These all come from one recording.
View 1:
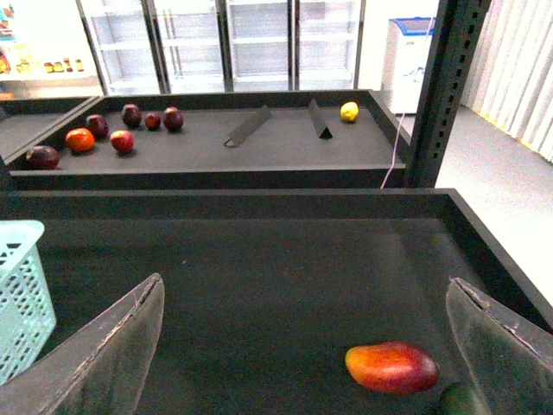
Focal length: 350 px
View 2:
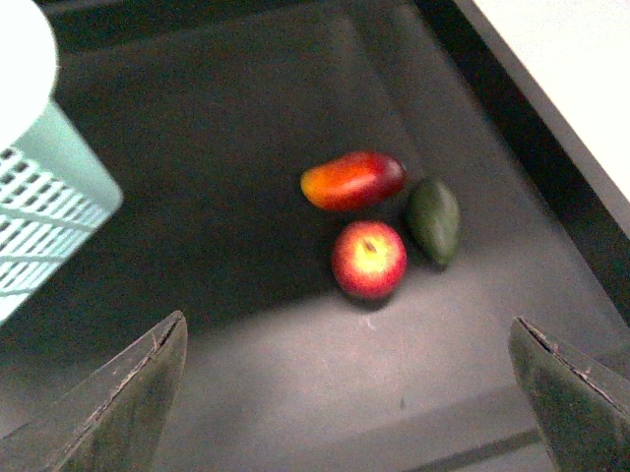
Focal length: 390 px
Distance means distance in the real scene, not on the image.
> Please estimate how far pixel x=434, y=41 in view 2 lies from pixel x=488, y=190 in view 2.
I get 292 mm.
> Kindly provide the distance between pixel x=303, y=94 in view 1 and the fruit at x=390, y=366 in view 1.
My estimate is 1276 mm.
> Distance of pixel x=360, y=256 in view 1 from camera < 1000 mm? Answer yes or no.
Yes
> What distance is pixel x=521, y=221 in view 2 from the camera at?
Estimated at 474 mm.
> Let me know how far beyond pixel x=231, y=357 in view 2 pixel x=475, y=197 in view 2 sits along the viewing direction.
Close to 76 mm.
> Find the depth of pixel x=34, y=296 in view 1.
That's 516 mm.
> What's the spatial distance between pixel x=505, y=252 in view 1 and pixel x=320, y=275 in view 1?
Best guess: 339 mm.
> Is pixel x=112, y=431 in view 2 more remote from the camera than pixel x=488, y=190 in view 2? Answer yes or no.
No
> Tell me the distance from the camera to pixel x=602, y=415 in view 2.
I'd estimate 71 mm.
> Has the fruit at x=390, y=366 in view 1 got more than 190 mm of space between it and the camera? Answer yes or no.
Yes
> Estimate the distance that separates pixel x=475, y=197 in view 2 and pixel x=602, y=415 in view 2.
Roughly 451 mm in a straight line.
